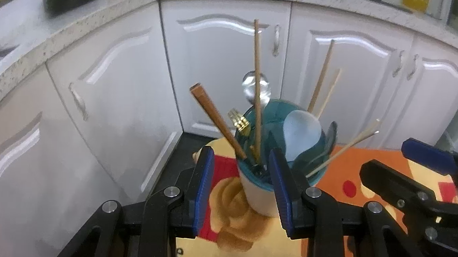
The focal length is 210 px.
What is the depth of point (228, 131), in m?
0.20
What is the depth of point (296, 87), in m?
0.74
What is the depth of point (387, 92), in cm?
64.9
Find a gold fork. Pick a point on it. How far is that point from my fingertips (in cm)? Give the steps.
Where the fingertips would meet: at (240, 158), depth: about 13.1 cm
Gold fork: at (239, 120), depth: about 26.1 cm
Ahead = object depth - fingertip depth = 26.1 - 13.1 = 13.0 cm
Right of the fingertips: about -0.2 cm
Down from the fingertips: about -1.5 cm
Straight-line distance = sqrt(ahead^2 + right^2 + down^2) = sqrt(13.0^2 + (-0.2)^2 + (-1.5)^2) = 13.1 cm
